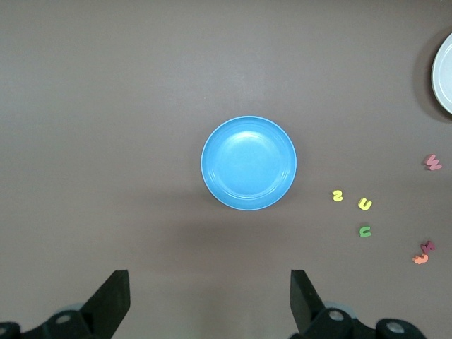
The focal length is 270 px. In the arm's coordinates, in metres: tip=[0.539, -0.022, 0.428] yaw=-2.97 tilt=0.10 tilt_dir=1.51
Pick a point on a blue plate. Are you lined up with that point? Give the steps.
Blue plate: pixel (248, 158)
Spot straight below the gripper: (227, 165)
Offset right in the image ≈ 0.045 m
Offset up in the image ≈ 0.015 m
Image right, in the arm's axes = (cos(yaw), sin(yaw)) = (cos(-2.97), sin(-2.97)) = (-0.985, -0.171)
Image up, in the arm's axes = (-sin(yaw), cos(yaw)) = (0.171, -0.985)
Move = offset right × image right + offset up × image up = 0.045 × (-0.985, -0.171) + 0.015 × (0.171, -0.985) = (-0.042, -0.022) m
New position = tip + move = (0.539, -0.022) + (-0.042, -0.022) = (0.497, -0.044) m
Distance to move = √((-0.042)² + (-0.022)²) = 0.047 m
Lined up (within 0.02 m)? 0.047 ≥ 0.02, so no
